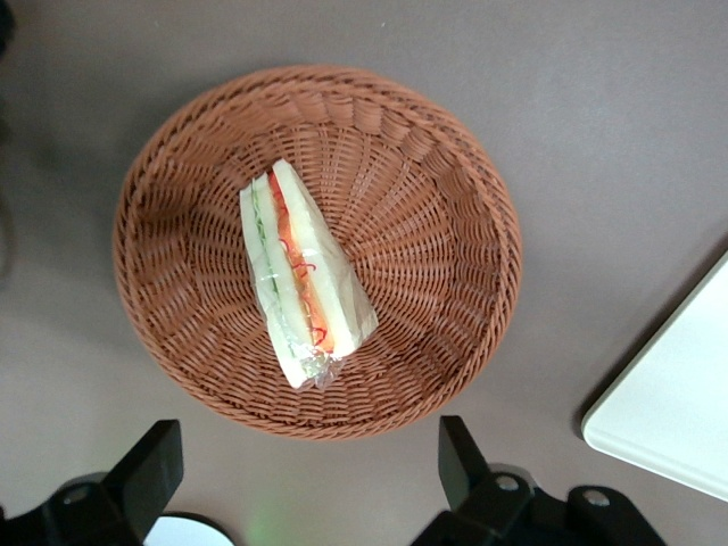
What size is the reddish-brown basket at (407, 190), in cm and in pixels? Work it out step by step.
Physical size ≈ 28.5 cm
Edge pixels: (115, 251), (520, 251)
Size in pixels = 520 − 115 = 405 px
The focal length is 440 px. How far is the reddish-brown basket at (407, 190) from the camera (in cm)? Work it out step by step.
Depth = focal length × physical size ÷ size in pixels = 440 × 28.5 ÷ 405 = 31.0 cm
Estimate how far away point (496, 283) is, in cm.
32.5
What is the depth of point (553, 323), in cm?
40.2
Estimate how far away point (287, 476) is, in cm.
47.4
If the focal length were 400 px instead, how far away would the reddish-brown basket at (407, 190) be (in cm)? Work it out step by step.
Depth = focal length × physical size ÷ size in pixels = 400 × 28.5 ÷ 405 = 28.1 cm
